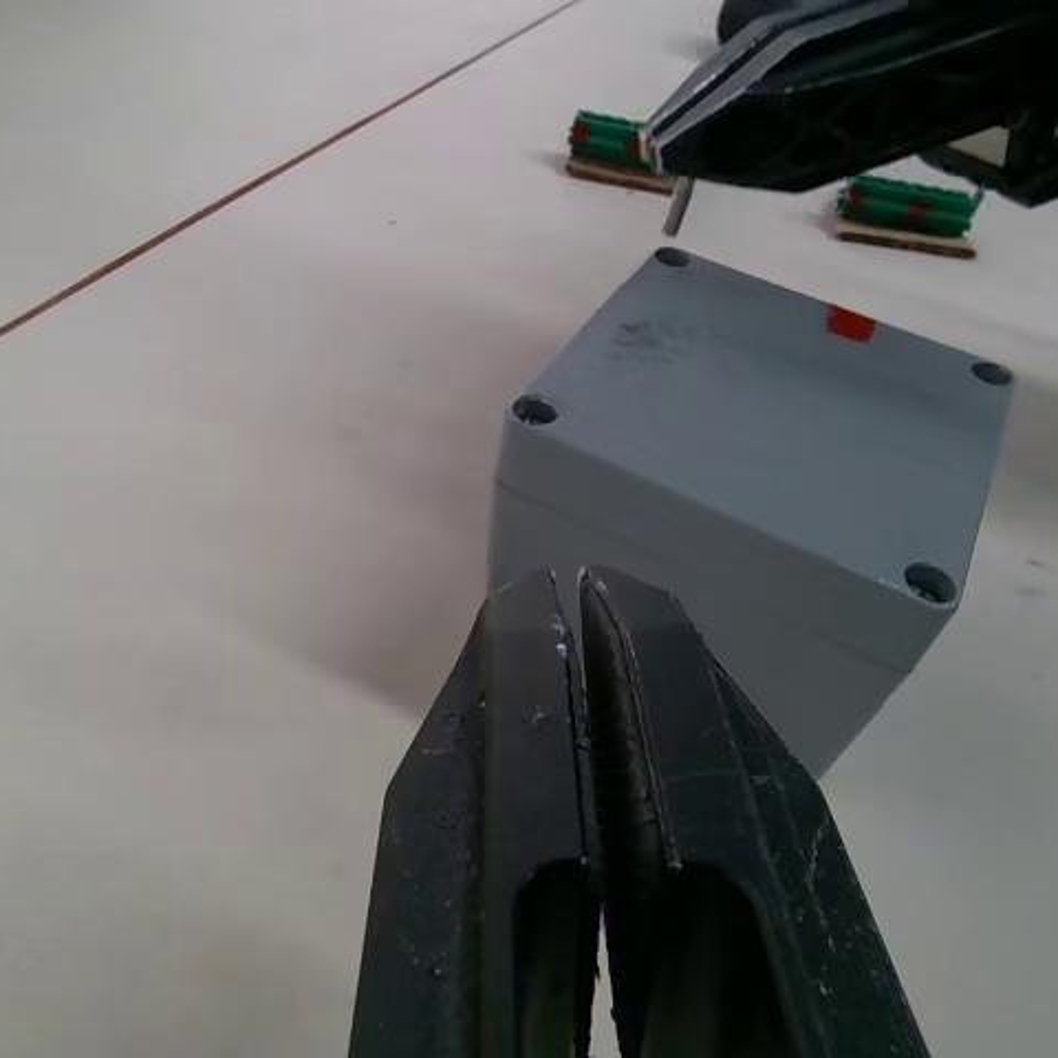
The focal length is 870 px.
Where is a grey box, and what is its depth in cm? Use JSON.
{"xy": [785, 472], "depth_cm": 14.0}
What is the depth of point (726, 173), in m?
0.161
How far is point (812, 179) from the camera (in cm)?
16.3
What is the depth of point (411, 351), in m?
0.237
